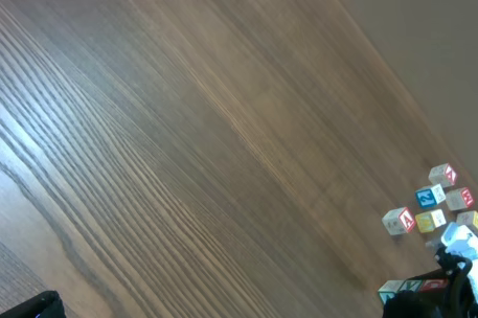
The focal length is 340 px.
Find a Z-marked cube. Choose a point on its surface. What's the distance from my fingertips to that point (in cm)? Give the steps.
Where the fingertips would meet: pixel (228, 309), depth ~ 9.5 cm
Z-marked cube: pixel (399, 221), depth ~ 50.3 cm
Forward = object depth - fingertip depth = 50.3 - 9.5 = 40.8 cm
Right of the fingertips ~ 24.9 cm
Down from the fingertips ~ 1.4 cm
Distance = sqrt(forward**2 + right**2 + down**2) = sqrt(40.8**2 + 24.9**2 + 1.4**2) = 47.8 cm
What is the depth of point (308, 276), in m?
0.431
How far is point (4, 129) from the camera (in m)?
0.315
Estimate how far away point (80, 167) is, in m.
0.338
